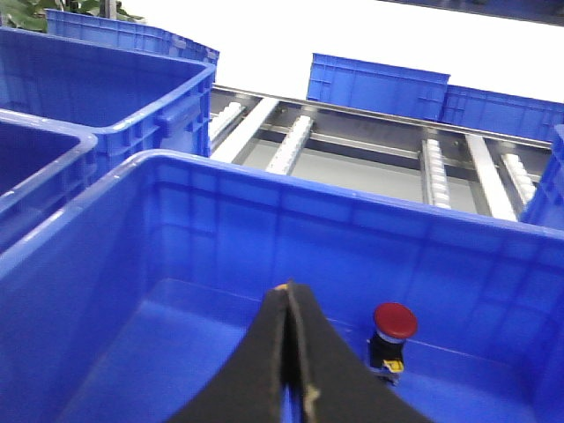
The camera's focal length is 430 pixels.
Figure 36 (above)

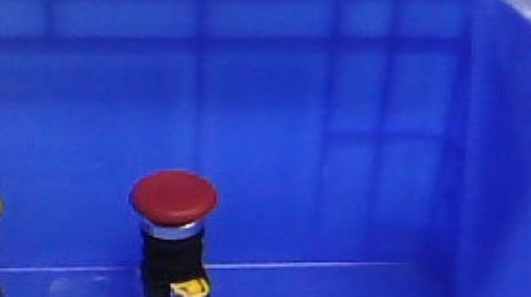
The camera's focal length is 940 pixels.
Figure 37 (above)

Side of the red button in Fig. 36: right.
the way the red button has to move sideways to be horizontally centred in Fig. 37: right.
